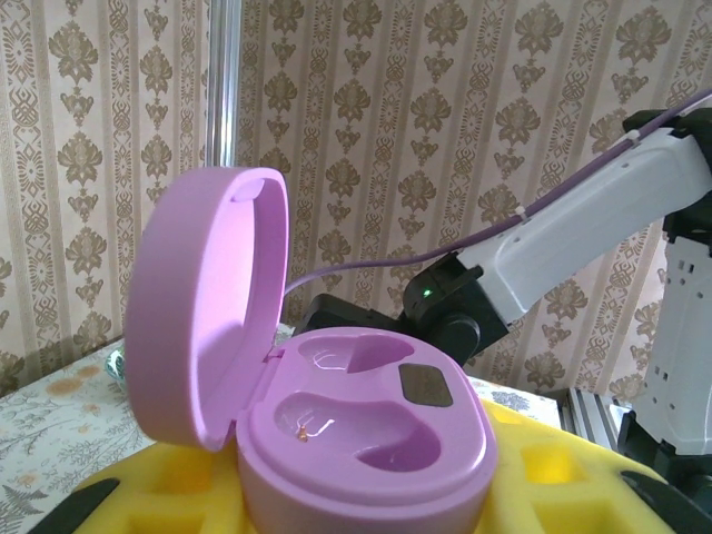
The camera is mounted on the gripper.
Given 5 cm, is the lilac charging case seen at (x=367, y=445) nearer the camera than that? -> No.
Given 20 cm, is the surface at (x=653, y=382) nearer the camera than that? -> No.
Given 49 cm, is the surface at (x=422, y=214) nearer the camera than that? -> No.
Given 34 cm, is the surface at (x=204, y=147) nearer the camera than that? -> No.
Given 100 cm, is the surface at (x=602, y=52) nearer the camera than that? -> Yes.
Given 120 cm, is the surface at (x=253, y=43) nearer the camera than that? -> Yes.
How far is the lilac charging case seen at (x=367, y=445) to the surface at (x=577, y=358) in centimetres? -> ~77.5 cm.
